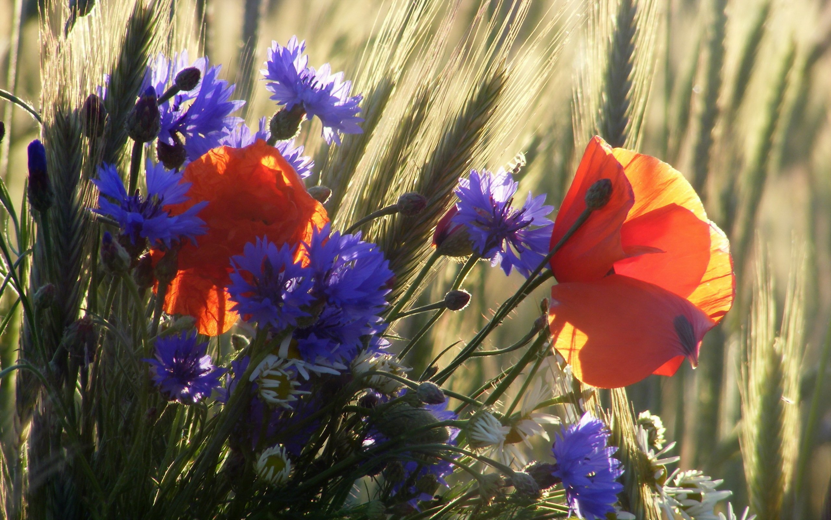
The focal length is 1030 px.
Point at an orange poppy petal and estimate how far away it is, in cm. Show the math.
Pixel: (622, 330)
Edge pixels: (550, 326), (705, 333)
Span in the image = sqrt((705 - 550)^2 + (333 - 326)^2) = 155 px
Actual span ≈ 4.9 cm
Distance = focal length * actual span / span in the image = 1030 * 4.9 / 155 = 32.6 cm
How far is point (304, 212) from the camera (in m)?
0.319
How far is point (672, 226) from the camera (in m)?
0.340
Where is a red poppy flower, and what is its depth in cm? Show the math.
Pixel: (636, 272)
Edge pixels: (631, 382), (641, 155)
Span in the image = sqrt((641 - 631)^2 + (382 - 155)^2) = 227 px
Actual span ≈ 7.3 cm
Distance = focal length * actual span / span in the image = 1030 * 7.3 / 227 = 33.1 cm
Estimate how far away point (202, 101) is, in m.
0.350
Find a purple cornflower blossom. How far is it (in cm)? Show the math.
Pixel: (344, 296)
Edge pixels: (332, 361), (354, 235)
Span in the image = sqrt((354 - 332)^2 + (361 - 235)^2) = 128 px
Actual span ≈ 3.8 cm
Distance = focal length * actual span / span in the image = 1030 * 3.8 / 128 = 30.6 cm
